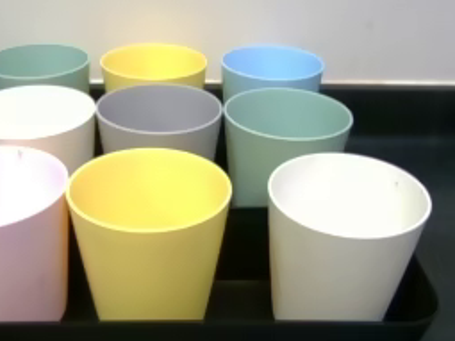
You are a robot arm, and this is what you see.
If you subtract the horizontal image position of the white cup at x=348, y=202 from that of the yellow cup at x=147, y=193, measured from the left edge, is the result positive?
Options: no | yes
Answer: no
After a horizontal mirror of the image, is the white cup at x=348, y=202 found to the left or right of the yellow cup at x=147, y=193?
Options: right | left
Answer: left
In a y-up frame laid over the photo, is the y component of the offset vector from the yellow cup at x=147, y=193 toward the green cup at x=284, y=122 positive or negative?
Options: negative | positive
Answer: positive
